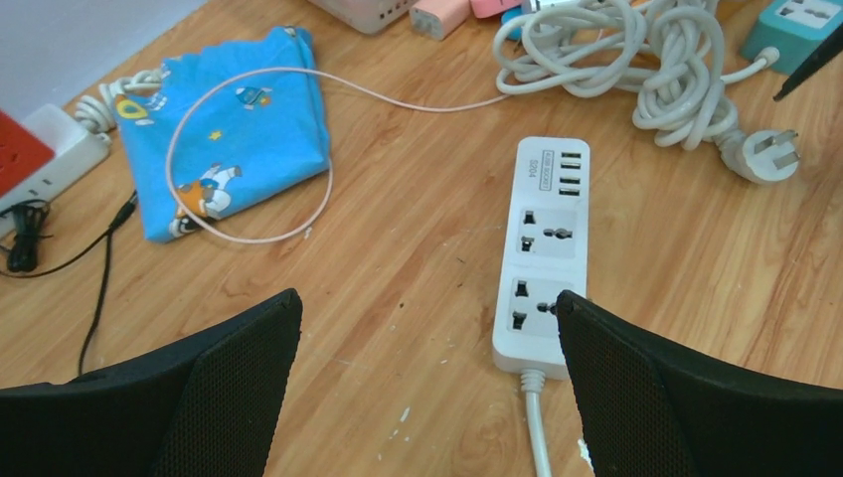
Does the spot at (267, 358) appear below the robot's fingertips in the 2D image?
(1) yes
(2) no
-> 1
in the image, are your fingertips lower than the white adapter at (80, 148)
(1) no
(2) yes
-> 2
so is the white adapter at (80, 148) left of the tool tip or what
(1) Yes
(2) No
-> 1
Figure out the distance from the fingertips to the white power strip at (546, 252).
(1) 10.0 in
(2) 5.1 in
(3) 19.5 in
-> 2
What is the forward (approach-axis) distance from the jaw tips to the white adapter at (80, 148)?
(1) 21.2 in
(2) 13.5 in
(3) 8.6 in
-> 3
